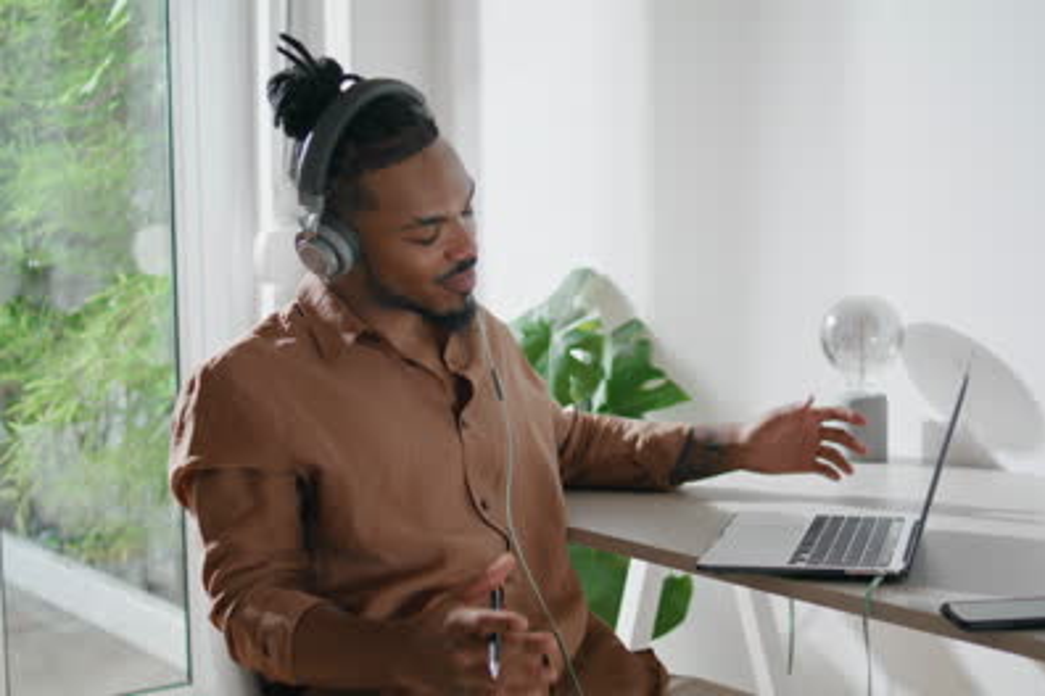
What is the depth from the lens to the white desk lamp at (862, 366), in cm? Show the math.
Edge pixels: (874, 296), (854, 458)
True span across the view: about 22.9 cm
Span in the image = sqrt((874 - 854)^2 + (458 - 296)^2) = 163 px
Focal length: about 1230 px
Distance = focal length * true span / span in the image = 1230 * 22.9 / 163 = 172.8 cm
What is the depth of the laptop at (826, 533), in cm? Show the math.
Edge pixels: (696, 566), (964, 402)
True span across the view: about 31.3 cm
Span in the image = sqrt((964 - 696)^2 + (566 - 402)^2) = 314 px
Distance = focal length * true span / span in the image = 1230 * 31.3 / 314 = 122.6 cm
